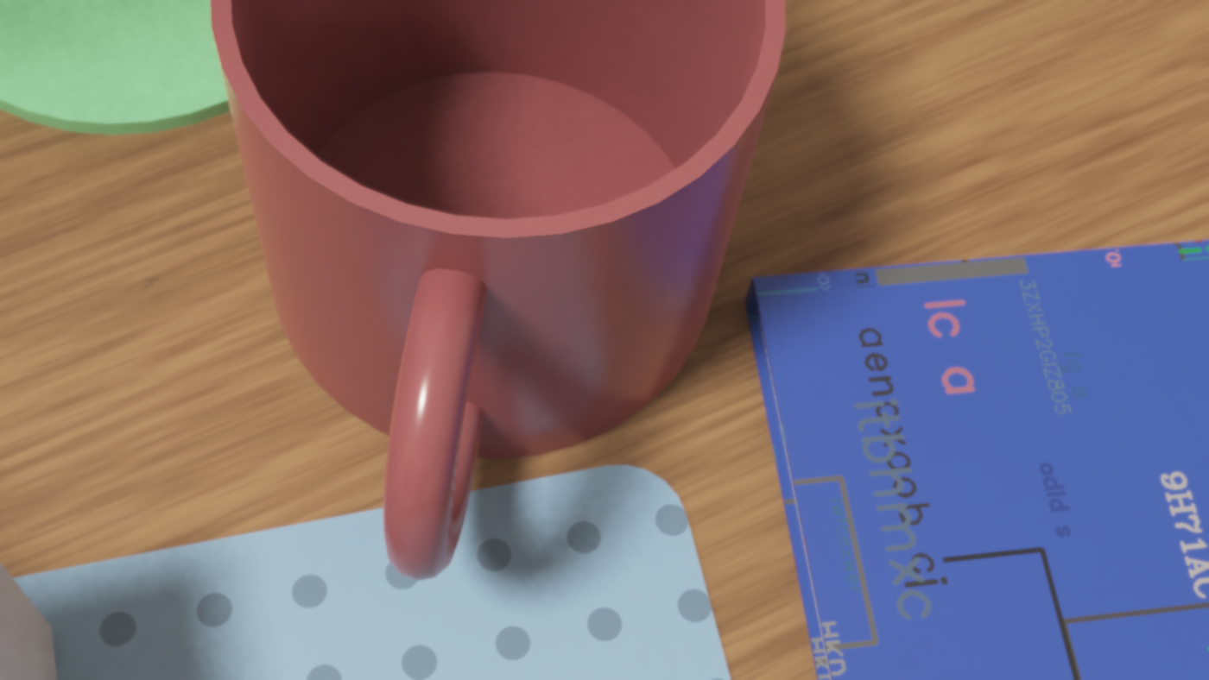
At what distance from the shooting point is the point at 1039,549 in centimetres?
28.5

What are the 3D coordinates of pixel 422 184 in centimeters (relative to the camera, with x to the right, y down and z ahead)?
(-3.5, -3.0, 31.6)

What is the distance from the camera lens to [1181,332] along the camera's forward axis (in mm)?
307

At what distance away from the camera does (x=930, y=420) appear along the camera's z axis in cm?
29.5

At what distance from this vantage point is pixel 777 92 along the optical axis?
338 millimetres

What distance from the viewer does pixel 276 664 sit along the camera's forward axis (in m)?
0.276

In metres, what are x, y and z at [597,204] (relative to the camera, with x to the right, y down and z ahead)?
(-0.001, -0.027, 0.317)

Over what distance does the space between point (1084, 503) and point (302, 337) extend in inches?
5.59

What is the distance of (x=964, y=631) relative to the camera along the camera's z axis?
0.277 m

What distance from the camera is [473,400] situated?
0.273m

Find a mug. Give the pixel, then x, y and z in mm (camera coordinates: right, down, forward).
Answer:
[501,152], at (-20, -37, 321)

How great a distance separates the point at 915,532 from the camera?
0.285 m

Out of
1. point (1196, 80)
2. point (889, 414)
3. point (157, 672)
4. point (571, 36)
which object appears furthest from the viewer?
point (1196, 80)

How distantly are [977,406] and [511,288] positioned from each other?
10.3 centimetres

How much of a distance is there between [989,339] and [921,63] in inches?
2.81

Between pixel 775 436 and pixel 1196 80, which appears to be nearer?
pixel 775 436
